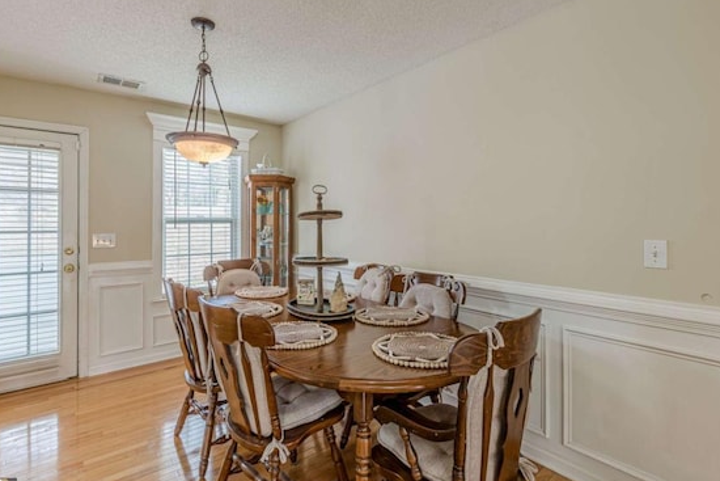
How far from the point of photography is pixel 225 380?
1.51 meters

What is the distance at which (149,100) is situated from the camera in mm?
3442

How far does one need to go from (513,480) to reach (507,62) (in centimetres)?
212

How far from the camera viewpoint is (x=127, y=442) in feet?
7.39

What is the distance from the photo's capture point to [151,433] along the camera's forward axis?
2.36 m

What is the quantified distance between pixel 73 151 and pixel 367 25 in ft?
8.99

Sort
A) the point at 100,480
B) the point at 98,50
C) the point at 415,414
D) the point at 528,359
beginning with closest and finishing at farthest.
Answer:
the point at 528,359 < the point at 415,414 < the point at 100,480 < the point at 98,50

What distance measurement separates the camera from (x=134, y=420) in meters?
2.51

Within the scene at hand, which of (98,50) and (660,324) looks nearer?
(660,324)

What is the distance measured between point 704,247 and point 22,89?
4536 mm

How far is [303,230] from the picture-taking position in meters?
4.10

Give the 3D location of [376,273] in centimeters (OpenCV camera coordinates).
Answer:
(11, 22, 252)

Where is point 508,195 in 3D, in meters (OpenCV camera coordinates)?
(0.89, -0.27, 2.23)

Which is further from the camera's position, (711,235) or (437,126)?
(437,126)

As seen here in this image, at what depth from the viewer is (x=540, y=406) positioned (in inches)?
82.4

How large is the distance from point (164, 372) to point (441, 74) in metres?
3.41

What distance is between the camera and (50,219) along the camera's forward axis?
3.07m

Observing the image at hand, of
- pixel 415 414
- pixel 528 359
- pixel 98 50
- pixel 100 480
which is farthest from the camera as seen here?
pixel 98 50

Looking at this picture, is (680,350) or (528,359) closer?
(528,359)

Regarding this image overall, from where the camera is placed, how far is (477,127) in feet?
7.76

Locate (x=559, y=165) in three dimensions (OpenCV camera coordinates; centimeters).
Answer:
(107, -40, 200)

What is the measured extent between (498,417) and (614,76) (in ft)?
5.48

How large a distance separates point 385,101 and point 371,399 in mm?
2374
